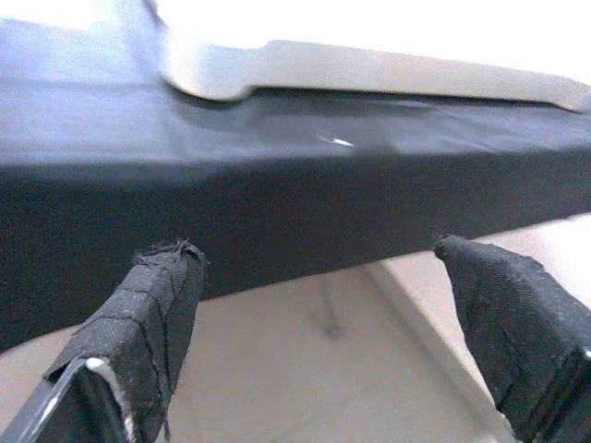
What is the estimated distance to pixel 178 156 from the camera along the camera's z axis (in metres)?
0.176

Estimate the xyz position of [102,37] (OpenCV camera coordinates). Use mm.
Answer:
(-124, -117, 237)

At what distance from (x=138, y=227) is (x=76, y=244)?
0.089 ft

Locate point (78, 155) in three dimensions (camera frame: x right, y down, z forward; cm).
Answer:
(-9.2, -2.8, 15.7)

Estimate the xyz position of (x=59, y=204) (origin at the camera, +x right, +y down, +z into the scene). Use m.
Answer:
(-0.099, -0.007, 0.154)

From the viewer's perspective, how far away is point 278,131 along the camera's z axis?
0.218m

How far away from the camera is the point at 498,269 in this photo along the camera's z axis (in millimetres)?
81

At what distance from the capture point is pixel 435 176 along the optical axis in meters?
0.268

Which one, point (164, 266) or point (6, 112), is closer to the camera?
point (164, 266)

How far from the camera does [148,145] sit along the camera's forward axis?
0.175 meters

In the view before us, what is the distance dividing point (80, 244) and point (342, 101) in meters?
0.195

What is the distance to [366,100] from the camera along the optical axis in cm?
29.1

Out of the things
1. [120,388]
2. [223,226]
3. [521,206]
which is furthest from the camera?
[521,206]

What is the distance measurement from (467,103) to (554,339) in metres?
0.348

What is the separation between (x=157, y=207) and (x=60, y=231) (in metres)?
0.041

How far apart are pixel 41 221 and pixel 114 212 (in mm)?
28

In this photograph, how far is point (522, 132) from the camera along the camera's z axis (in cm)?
34.0

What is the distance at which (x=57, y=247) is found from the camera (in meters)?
0.165

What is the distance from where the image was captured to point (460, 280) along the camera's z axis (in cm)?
9.4

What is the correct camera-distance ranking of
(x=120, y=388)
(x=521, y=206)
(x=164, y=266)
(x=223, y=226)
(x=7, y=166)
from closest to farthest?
(x=120, y=388) < (x=164, y=266) < (x=7, y=166) < (x=223, y=226) < (x=521, y=206)

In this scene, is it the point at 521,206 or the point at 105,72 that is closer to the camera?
the point at 105,72

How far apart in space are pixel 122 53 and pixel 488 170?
10.81 inches

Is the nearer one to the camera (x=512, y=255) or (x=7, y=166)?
(x=512, y=255)
